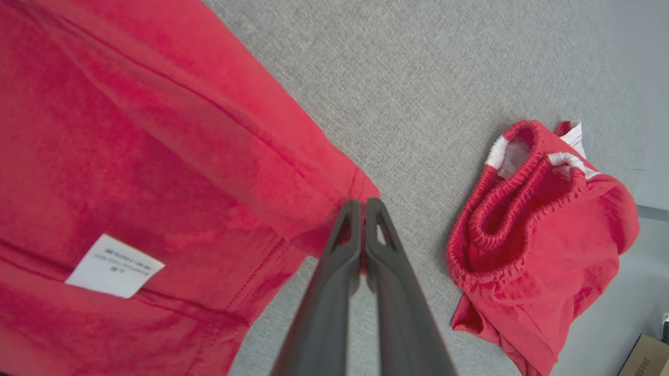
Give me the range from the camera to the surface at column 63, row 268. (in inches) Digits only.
5
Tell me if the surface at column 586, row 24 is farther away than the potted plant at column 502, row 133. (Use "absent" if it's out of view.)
absent
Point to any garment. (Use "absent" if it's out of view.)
column 120, row 149
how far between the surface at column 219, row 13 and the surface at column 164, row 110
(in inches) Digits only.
2
